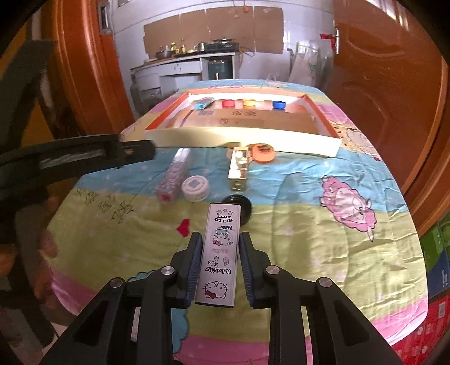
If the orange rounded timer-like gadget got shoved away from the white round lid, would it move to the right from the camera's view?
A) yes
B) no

A) yes

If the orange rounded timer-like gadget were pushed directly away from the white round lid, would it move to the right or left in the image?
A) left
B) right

B) right

